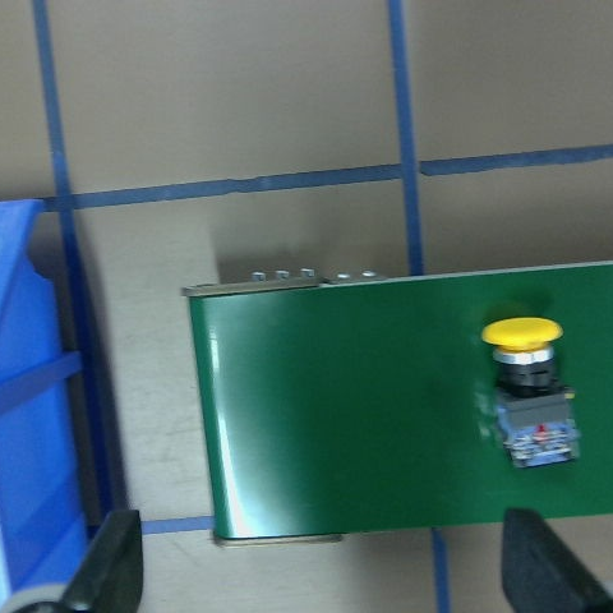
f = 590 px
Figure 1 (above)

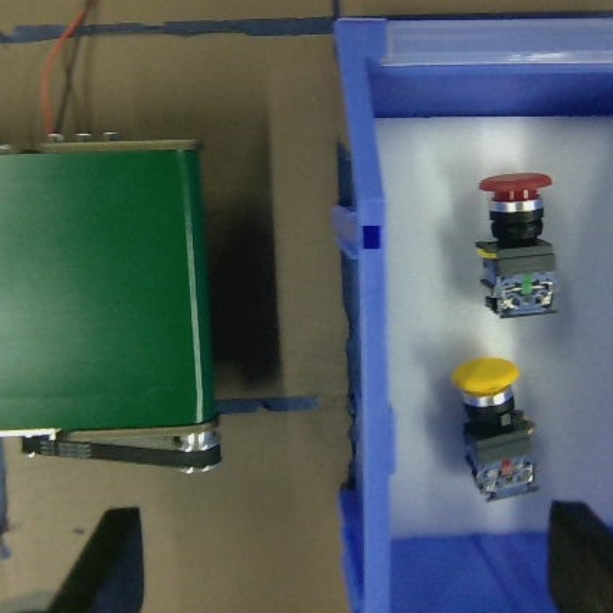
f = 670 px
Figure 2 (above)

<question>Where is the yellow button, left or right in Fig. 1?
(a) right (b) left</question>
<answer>a</answer>
